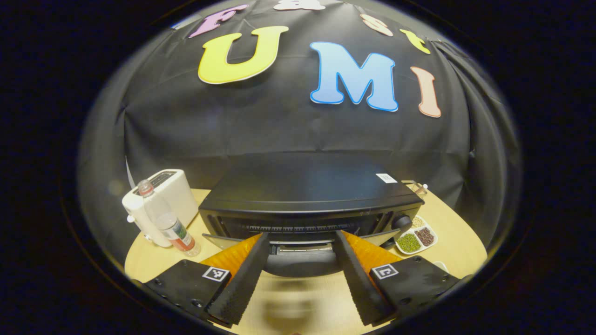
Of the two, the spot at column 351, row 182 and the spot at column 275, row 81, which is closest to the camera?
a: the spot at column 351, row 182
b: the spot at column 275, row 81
a
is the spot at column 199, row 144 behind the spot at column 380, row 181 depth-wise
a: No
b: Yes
b
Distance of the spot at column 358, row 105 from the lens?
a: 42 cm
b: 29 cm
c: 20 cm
a
